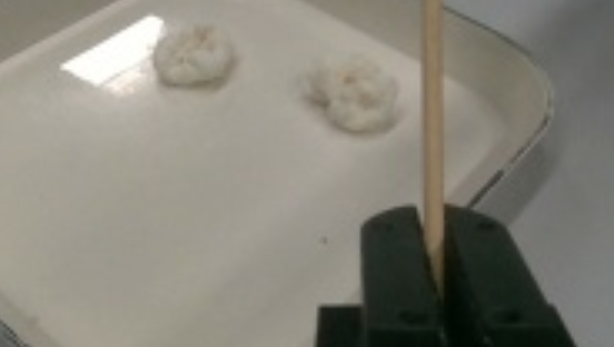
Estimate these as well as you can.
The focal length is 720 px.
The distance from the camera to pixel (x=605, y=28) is 9.7 in.
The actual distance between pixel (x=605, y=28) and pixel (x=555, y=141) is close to 2.6 in.
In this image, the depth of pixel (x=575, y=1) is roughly 10.1 in.
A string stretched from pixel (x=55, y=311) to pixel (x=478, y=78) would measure 5.3 in.
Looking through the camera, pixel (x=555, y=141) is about 8.1 in away.
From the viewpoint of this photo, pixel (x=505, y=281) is 3.3 in away.
